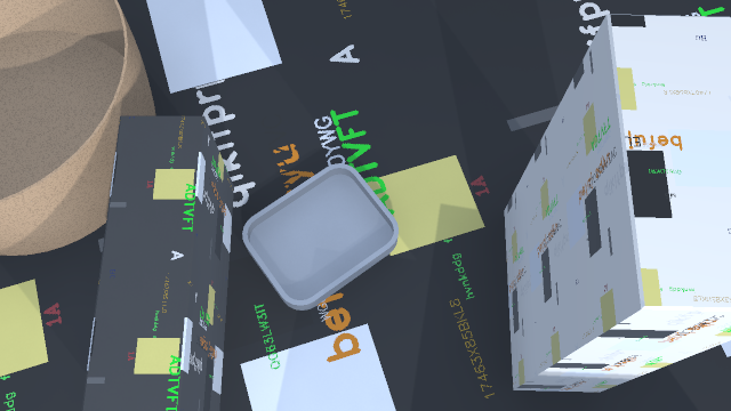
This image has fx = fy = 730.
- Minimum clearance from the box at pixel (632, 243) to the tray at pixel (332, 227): 2.2 in
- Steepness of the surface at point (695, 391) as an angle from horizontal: 0°
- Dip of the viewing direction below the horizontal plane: 69°
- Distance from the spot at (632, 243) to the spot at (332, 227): 7.7 in
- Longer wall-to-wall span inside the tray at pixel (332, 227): 2.5 in
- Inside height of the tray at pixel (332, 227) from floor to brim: 0.3 in
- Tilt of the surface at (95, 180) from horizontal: 86°
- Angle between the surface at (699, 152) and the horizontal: 0°
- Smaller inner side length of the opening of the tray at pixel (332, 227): 1.9 in
